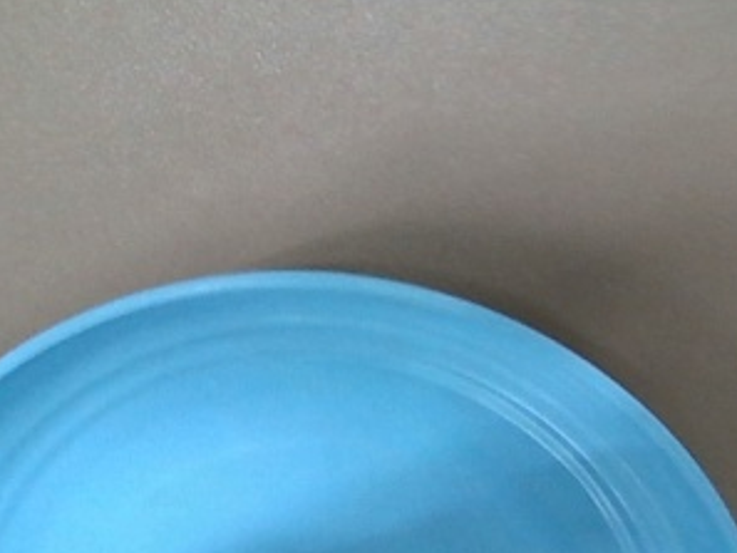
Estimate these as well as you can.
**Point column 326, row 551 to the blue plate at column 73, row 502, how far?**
6 cm

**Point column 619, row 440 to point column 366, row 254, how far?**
6 cm

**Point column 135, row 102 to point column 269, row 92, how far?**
3 cm

